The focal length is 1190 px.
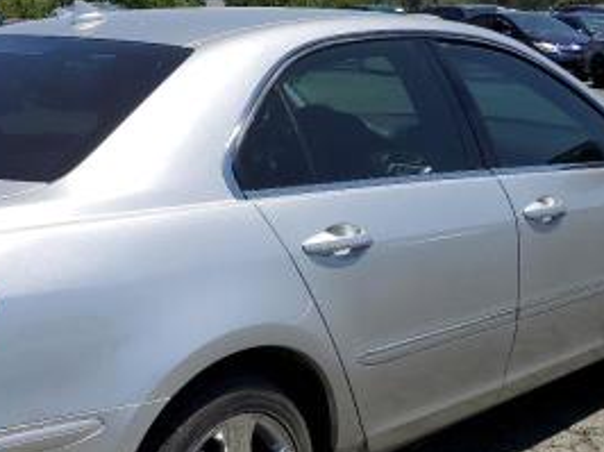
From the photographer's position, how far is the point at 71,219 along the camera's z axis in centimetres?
257

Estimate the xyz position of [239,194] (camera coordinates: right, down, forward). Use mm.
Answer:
(-156, -79, 2964)

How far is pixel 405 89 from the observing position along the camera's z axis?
3789 millimetres

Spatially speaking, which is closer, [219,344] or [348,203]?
[219,344]

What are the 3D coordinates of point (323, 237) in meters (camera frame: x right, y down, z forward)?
(0.05, 0.03, 3.10)

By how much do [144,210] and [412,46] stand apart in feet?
4.62

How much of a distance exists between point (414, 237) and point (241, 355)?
73 cm

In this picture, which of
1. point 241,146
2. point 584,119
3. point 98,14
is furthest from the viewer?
point 584,119

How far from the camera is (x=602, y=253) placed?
170 inches

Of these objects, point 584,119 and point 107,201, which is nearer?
point 107,201

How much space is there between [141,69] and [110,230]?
673mm

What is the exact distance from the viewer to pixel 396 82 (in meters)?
3.76

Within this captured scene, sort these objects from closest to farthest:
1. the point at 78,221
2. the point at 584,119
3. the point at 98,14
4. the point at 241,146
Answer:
the point at 78,221, the point at 241,146, the point at 98,14, the point at 584,119

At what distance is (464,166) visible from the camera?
3.76m

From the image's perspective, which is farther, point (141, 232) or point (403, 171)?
point (403, 171)

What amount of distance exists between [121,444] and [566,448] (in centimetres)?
237

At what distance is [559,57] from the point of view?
24335mm

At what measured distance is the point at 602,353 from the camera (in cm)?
451

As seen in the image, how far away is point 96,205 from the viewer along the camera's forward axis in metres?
2.64

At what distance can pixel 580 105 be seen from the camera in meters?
4.47

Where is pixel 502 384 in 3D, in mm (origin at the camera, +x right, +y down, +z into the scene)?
(643, 515, 3909)

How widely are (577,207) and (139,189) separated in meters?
1.92
